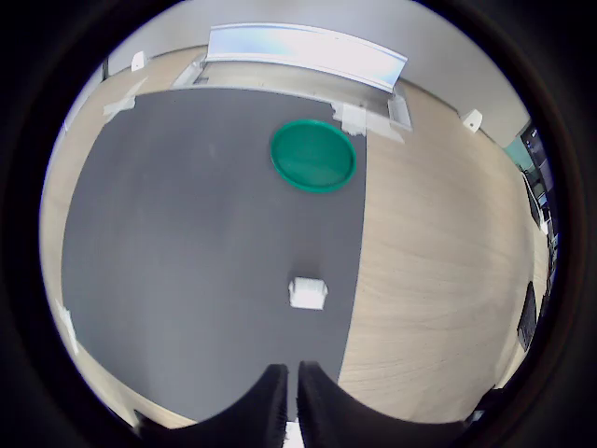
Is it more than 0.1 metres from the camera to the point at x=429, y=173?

yes

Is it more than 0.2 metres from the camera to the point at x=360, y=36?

yes

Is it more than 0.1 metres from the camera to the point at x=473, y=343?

yes

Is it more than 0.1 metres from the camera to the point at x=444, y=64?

yes

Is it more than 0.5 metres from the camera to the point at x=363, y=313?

no

